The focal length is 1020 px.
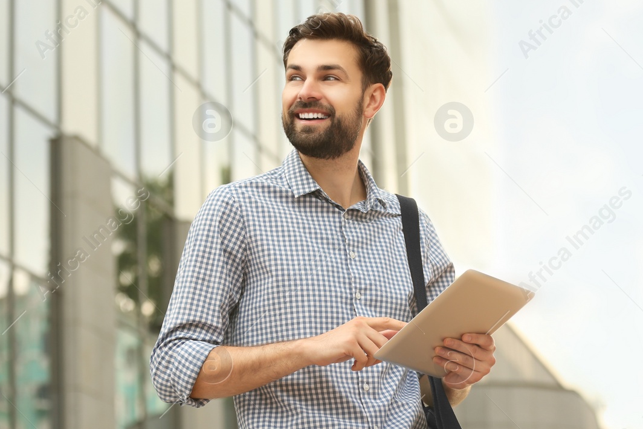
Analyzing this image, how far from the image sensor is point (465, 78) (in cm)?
3048

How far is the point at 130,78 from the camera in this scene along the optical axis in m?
16.3

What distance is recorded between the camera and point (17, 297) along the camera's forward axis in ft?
42.8

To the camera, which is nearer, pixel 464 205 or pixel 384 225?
pixel 384 225

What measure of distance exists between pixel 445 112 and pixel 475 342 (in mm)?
27782

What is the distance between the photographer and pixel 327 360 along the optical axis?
253 centimetres

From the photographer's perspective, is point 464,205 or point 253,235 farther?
point 464,205

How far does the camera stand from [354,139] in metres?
3.12

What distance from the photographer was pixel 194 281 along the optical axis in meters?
2.75

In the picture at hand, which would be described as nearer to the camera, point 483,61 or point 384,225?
point 384,225

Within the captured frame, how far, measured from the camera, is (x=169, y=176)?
17213mm

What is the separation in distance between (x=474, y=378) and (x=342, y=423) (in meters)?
0.39

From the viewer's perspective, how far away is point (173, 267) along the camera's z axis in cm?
1701

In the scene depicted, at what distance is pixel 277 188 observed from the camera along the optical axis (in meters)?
3.02

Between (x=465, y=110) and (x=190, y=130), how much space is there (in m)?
14.0

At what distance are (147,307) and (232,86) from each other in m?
5.45

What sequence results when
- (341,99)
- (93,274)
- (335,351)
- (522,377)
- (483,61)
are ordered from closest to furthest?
(335,351) < (341,99) < (93,274) < (522,377) < (483,61)

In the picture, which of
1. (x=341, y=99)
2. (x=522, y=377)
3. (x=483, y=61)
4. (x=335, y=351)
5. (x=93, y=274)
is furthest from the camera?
(x=483, y=61)

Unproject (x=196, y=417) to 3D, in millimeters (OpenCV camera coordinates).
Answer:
(-2086, 3390, 17000)

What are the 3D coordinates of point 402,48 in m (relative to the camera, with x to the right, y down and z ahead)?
(2.20, -4.50, 27.69)

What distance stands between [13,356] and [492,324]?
11164 mm

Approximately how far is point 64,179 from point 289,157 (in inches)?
459

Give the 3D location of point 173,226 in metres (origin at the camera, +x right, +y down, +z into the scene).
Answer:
(-2.48, 0.21, 17.17)
